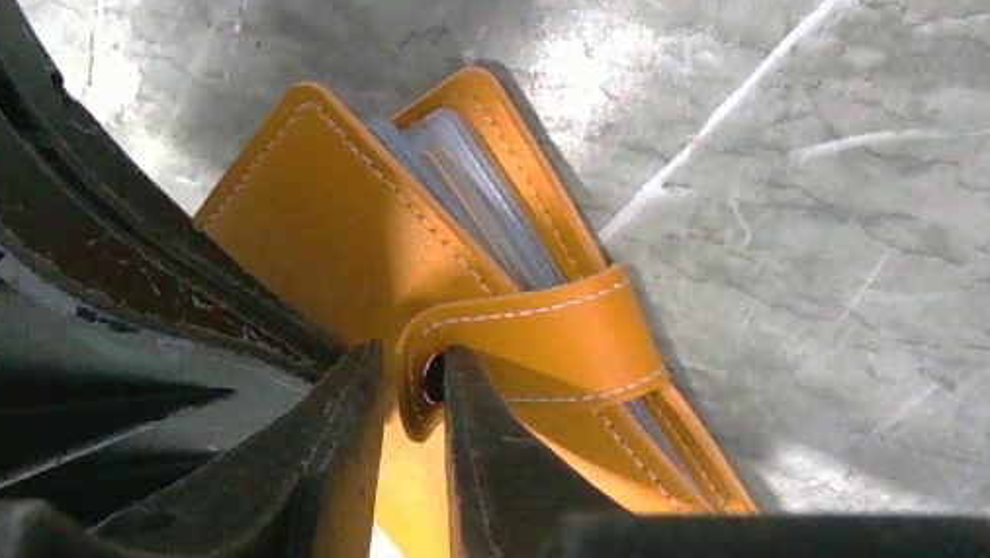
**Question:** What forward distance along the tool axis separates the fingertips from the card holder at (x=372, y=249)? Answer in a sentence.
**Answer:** The along-axis distance from the fingertips to the card holder at (x=372, y=249) works out to 14 millimeters.

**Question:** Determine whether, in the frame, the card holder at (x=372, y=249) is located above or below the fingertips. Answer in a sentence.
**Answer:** In the frame, the card holder at (x=372, y=249) is above the fingertips.

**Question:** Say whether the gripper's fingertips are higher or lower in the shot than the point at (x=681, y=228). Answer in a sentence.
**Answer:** The gripper's fingertips are lower in the shot.

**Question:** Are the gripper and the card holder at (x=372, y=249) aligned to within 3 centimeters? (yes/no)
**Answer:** yes

